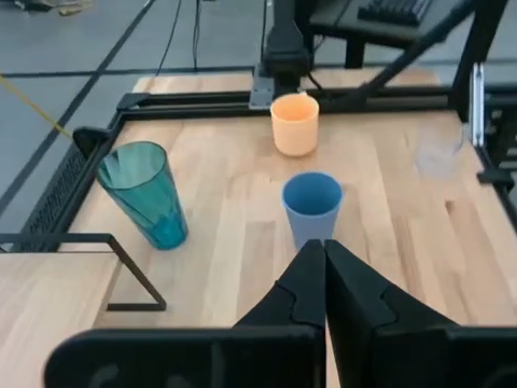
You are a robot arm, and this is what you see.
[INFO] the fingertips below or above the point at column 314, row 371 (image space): Above.
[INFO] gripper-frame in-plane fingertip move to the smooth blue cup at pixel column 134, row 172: Left 22.7 centimeters and down 7.7 centimeters.
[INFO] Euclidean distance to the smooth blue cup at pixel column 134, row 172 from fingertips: 43.5 centimeters.
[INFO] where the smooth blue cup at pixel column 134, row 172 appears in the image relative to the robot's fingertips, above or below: Above.
